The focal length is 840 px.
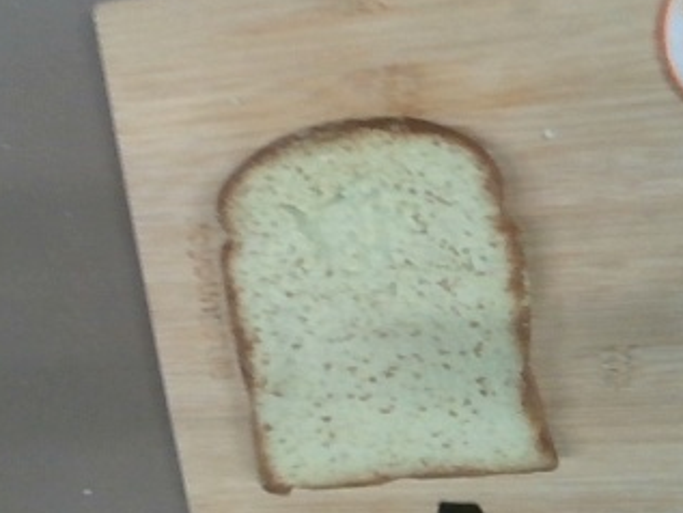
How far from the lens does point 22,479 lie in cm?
38.5

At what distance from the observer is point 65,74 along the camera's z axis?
31.8 cm

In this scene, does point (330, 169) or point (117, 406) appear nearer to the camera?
point (330, 169)

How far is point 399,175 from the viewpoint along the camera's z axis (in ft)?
0.97

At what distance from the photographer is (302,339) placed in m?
0.32

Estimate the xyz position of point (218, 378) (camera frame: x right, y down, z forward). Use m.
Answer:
(-0.052, 0.050, 0.347)

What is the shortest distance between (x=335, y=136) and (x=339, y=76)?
0.02 meters

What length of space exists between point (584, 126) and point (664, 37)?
0.04m

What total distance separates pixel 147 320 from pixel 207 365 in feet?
0.11

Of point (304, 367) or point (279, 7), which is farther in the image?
point (304, 367)

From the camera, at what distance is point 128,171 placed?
1.046ft

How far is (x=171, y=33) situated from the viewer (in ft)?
0.98

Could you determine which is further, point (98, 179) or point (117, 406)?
point (117, 406)

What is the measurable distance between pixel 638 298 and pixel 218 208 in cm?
15.7

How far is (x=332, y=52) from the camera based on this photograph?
0.29 m

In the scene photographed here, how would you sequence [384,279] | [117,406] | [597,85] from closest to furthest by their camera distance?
1. [597,85]
2. [384,279]
3. [117,406]

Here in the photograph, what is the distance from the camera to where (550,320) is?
0.32 meters

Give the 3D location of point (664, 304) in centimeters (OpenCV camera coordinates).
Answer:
(11.6, 1.7, 31.6)

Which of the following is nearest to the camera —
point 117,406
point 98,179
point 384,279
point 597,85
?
point 597,85

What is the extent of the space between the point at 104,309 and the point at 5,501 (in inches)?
4.69

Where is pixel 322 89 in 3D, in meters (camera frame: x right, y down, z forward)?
(-0.008, -0.061, 0.301)

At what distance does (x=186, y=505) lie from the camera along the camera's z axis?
38.0cm

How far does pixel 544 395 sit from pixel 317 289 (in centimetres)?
9.9
